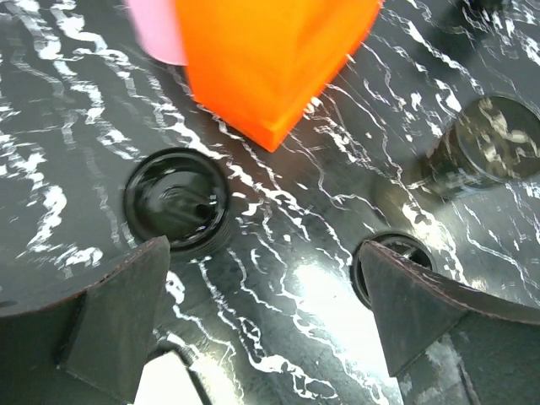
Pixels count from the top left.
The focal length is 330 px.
<question>Check whether the squat black ringed lid at (177,198) lies right of the TCP.
[a] No [b] Yes</question>
<answer>[a] No</answer>
<question>From the jaws, how far left or right is the orange paper bag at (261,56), in mm?</question>
<answer>left by 6 mm</answer>
<question>what depth is the squat black ringed lid at (177,198) at
[a] 179 mm [b] 698 mm [c] 281 mm [d] 443 mm</question>
<answer>[c] 281 mm</answer>
<question>Along the gripper's pointing direction, how far is the fingertip plane from the orange paper bag?
[a] 151 mm [b] 98 mm</question>
<answer>[a] 151 mm</answer>
